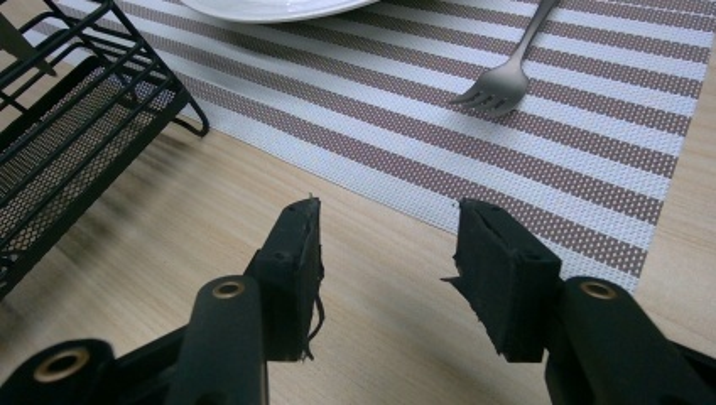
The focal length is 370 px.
Prompt: Of the point at <509, 314> and the point at <487, 149>, which is a longer way from the camera?
Response: the point at <487, 149>

Prompt: The point at <554, 149> or the fork near <507, 68>, which one's closer?
Response: the point at <554, 149>

Prompt: nearer the camera? the point at <504, 345> or the point at <338, 75>
Response: the point at <504, 345>

Prompt: Which is farther away in this picture, the point at <674, 247> or the point at <252, 208>?
Response: the point at <252, 208>

Prompt: What distance is there between the point at <338, 75> and the fork near <507, 68>?
Response: 8.8 centimetres

Prompt: From the point at <554, 149>, how far is the point at <487, 149>?
Response: 2.8 centimetres

